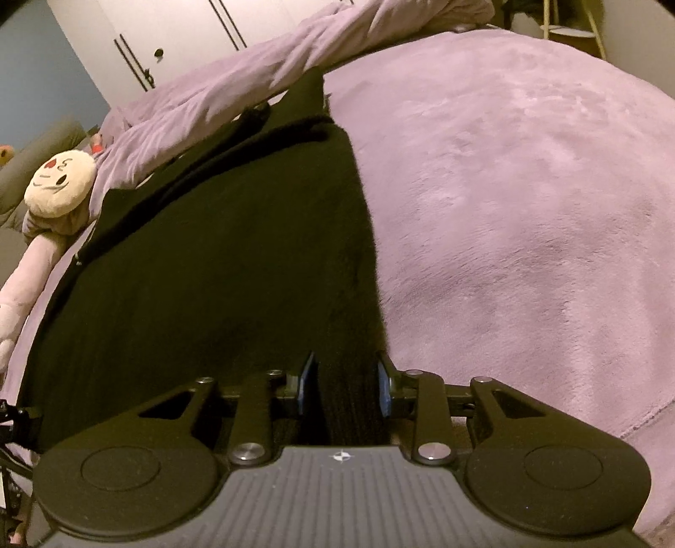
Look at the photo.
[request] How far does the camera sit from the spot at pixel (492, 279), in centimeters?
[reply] 14.6 centimeters
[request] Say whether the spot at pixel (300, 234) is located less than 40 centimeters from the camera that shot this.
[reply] Yes
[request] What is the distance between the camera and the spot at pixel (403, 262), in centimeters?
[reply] 17.5 centimeters
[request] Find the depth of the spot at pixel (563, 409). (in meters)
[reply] 0.098 meters
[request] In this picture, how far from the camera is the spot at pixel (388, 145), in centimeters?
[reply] 26.2 centimeters
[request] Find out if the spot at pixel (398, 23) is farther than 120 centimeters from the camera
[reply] No
